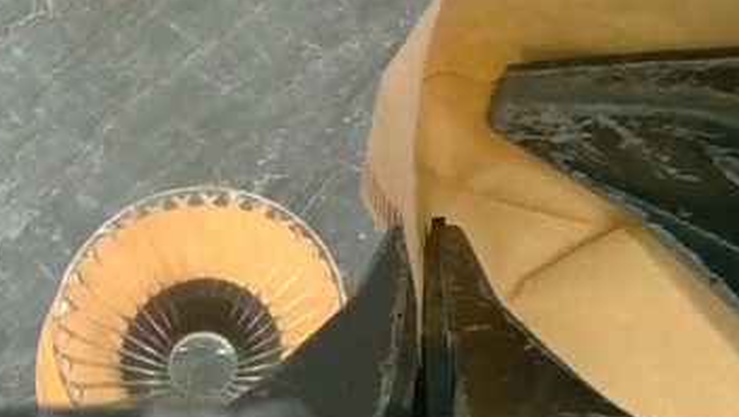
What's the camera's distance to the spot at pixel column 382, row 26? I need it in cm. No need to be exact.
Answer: Roughly 60 centimeters.
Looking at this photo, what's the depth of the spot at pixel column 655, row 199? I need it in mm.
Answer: Roughly 139 millimeters.
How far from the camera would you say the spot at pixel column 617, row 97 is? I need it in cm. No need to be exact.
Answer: Roughly 12 centimeters.
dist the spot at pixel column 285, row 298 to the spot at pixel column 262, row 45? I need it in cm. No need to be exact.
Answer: Roughly 26 centimeters.
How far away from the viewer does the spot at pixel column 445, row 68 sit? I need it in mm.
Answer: Roughly 141 millimeters.
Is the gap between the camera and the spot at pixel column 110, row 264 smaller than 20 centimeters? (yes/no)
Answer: No.
